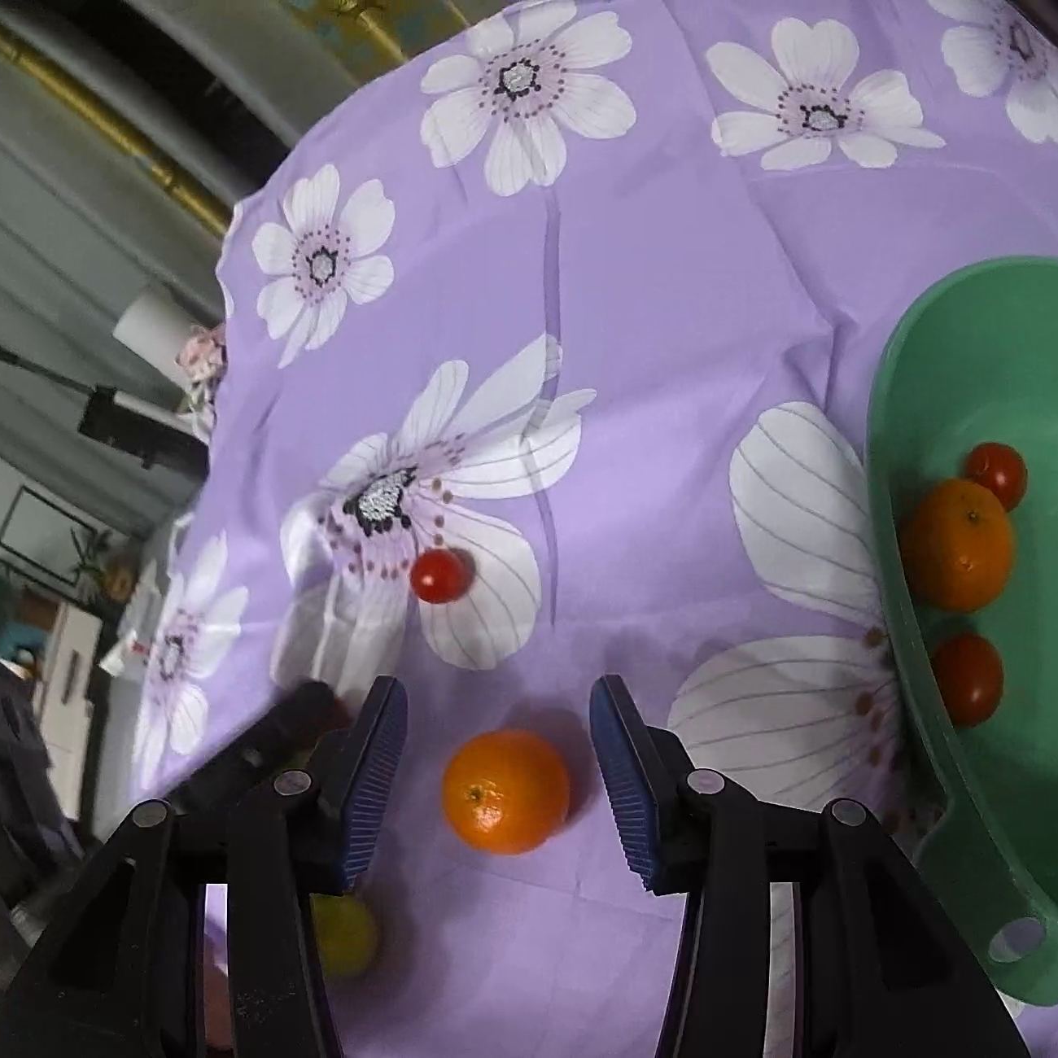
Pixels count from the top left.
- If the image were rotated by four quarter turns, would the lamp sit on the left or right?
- left
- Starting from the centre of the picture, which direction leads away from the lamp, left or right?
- right
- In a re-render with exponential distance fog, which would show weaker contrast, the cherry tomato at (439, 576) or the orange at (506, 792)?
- the cherry tomato
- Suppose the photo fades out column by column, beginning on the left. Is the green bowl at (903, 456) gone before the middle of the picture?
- no
